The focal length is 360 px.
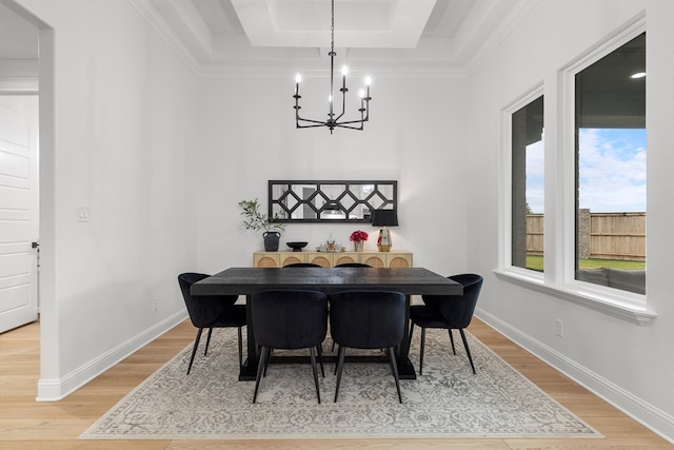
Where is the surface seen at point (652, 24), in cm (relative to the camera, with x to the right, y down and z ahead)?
(181, -115, 204)

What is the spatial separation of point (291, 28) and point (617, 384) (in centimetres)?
426

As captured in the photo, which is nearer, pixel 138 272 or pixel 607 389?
pixel 607 389

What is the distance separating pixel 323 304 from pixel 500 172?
2776 mm

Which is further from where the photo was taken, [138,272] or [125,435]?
[138,272]

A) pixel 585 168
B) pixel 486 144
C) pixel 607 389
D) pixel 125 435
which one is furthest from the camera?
pixel 486 144

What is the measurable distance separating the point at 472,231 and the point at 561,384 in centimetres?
243

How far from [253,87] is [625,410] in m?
5.02

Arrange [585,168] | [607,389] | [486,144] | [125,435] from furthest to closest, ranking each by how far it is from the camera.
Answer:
[486,144] > [585,168] > [607,389] > [125,435]

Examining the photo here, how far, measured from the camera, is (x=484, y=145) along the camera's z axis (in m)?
4.37

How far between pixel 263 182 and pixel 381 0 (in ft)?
8.55

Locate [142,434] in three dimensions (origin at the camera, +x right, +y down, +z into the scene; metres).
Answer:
(-1.09, 1.17, 1.99)

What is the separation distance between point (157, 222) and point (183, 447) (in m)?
2.47

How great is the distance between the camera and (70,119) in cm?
248

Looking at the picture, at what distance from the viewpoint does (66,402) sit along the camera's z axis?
2330 millimetres

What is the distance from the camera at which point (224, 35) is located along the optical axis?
15.2ft

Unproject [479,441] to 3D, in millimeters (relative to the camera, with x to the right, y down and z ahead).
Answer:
(779, 1179, 1940)

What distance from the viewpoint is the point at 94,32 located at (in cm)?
273

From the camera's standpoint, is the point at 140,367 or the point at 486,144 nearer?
the point at 140,367

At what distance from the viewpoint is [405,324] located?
2.66 meters

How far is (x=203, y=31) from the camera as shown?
14.3 ft

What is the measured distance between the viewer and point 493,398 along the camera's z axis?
2.38 meters

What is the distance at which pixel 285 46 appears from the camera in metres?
4.41
